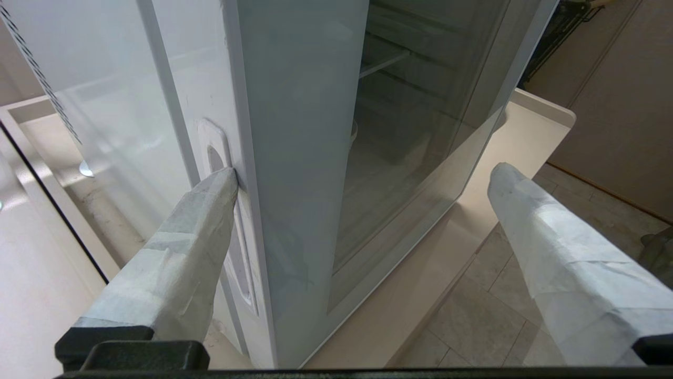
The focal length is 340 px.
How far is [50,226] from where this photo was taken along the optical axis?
449mm

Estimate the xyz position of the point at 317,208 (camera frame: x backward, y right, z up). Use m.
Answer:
(-0.180, -0.011, -0.007)

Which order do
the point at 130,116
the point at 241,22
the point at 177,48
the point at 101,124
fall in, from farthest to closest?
the point at 101,124
the point at 130,116
the point at 177,48
the point at 241,22

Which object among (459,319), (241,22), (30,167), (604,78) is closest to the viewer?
(241,22)

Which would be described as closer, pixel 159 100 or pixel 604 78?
pixel 159 100

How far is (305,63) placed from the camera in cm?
11.3

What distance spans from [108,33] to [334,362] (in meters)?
0.350

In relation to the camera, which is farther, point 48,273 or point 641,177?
point 641,177

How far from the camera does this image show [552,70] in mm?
1792

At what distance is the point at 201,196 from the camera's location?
0.114 meters

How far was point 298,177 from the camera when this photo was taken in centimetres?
14.8

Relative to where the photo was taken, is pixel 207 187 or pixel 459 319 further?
pixel 459 319

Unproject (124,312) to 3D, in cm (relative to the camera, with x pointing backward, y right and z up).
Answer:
(-7.7, -4.8, -2.7)

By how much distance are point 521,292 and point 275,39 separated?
5.515 ft

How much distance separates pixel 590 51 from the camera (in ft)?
5.398

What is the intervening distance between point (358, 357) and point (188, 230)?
331mm

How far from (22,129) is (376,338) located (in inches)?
26.62

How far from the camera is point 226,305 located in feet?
0.895

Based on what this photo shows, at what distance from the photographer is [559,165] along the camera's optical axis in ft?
6.672

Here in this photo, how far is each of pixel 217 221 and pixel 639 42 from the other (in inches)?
81.74

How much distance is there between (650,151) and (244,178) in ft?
7.383

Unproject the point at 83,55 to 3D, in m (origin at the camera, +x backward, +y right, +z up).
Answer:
(-0.187, -0.139, 0.076)

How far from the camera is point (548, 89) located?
185.3 centimetres
